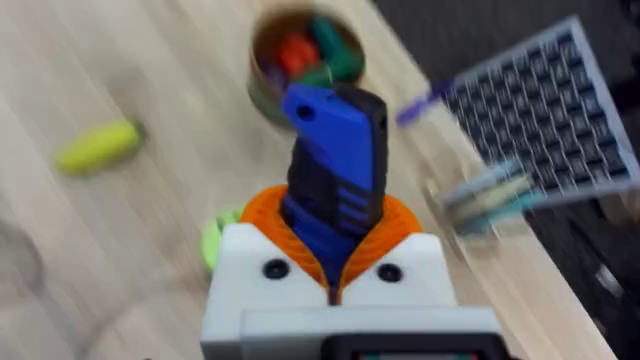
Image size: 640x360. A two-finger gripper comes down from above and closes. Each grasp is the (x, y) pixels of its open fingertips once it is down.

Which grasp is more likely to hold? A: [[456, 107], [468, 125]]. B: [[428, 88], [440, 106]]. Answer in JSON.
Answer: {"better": "B", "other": "misses"}

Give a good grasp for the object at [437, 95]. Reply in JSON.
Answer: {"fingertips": [[423, 88], [435, 111]]}

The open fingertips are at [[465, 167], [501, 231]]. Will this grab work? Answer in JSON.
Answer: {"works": true}

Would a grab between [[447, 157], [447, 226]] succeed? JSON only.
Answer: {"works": false, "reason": "misses"}

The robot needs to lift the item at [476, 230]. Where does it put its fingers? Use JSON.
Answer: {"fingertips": [[478, 165], [504, 224]]}

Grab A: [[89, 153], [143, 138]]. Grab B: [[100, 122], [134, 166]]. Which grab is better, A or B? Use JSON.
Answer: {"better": "B", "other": "finger_hits_object"}

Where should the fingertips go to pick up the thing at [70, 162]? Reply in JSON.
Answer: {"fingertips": [[89, 124], [123, 176]]}

